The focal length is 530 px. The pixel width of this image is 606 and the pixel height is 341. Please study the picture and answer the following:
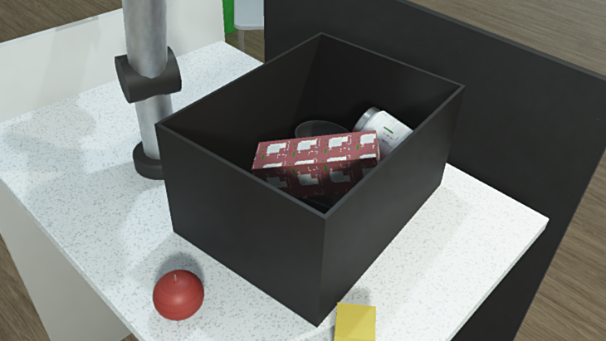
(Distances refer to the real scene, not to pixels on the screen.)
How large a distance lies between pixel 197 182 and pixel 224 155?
0.15 meters

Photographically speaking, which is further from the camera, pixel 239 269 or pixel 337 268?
pixel 239 269

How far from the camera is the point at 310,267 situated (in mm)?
700

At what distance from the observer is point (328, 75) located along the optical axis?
1.05 m

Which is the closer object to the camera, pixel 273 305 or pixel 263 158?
pixel 273 305

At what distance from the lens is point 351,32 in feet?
4.34

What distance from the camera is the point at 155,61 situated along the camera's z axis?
2.796 feet

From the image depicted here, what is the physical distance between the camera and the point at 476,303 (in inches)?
31.86

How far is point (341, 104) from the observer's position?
3.490ft

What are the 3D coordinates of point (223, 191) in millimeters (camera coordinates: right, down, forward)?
(-109, 28, 739)

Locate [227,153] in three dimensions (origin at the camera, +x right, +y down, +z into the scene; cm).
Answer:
(-13.1, -2.9, 92.4)

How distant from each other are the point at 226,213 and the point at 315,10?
2.596 ft

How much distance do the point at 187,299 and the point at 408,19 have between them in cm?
78.7

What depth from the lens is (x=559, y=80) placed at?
0.99 metres

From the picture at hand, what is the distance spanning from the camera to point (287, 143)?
2.884 feet

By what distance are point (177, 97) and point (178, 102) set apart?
0.071 feet
